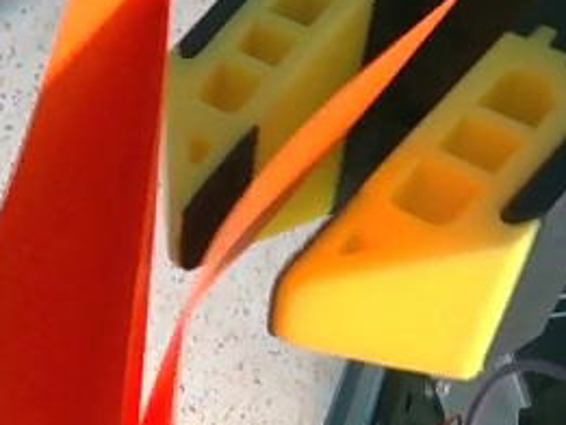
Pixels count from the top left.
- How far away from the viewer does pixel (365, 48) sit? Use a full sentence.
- Relative to the camera, pixel (365, 48) sits at a depth of 176 mm.
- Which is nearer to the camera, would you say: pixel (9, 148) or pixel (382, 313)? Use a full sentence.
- Of pixel (9, 148) and pixel (382, 313), the one in front from the camera's view is pixel (382, 313).
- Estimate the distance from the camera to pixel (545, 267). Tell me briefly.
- Judging by eye, pixel (545, 267) is 148 mm from the camera.
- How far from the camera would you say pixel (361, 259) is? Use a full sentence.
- The estimated depth of pixel (361, 259) from the camera is 133 mm.
